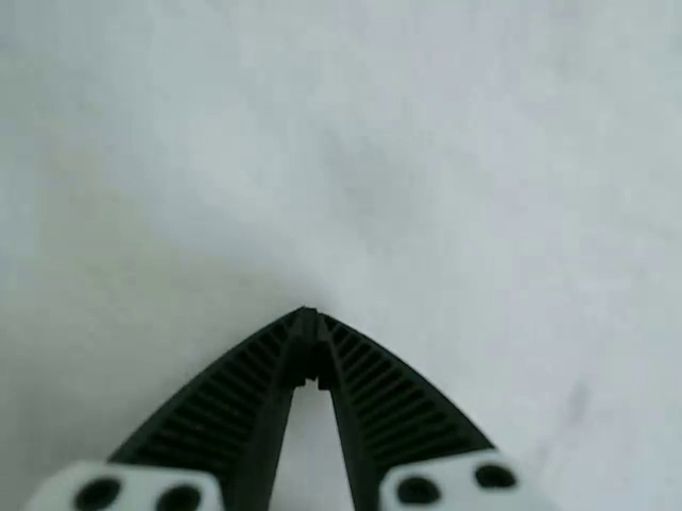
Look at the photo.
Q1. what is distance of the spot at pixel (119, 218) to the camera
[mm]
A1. Roughly 125mm from the viewpoint.

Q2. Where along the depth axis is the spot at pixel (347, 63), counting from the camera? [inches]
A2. That's 4.6in.

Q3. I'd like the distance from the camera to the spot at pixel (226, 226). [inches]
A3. Maybe 4.9in.

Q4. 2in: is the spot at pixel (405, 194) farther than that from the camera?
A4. yep

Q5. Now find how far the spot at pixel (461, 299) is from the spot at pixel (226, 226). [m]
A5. About 0.063m.

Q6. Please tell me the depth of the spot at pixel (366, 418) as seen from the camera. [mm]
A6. Somewhere near 91mm.

